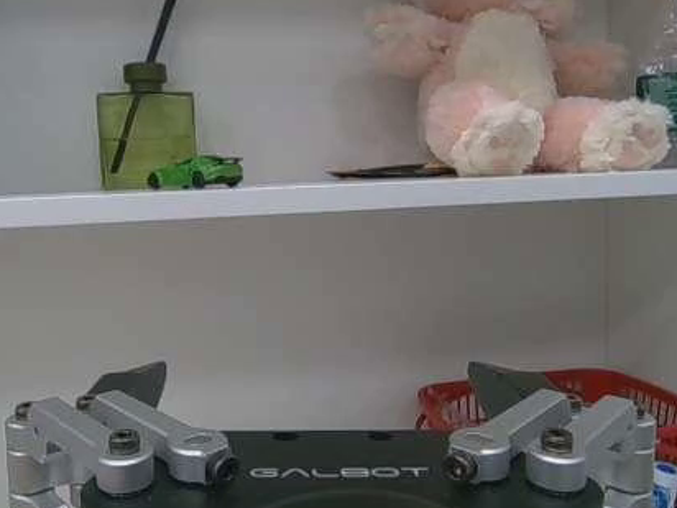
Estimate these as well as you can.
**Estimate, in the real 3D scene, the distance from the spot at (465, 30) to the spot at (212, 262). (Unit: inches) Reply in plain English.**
The estimated distance from the spot at (212, 262) to the spot at (465, 30) is 13.1in.

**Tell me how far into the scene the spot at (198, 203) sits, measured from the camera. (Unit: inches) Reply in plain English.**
By my estimate, the spot at (198, 203) is 16.3in from the camera.

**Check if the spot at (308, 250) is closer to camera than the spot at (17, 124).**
No

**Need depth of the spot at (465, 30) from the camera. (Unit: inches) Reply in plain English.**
Looking through the camera, the spot at (465, 30) is about 23.8in away.

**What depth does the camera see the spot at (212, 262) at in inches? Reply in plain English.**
The image puts the spot at (212, 262) at a depth of 25.9in.

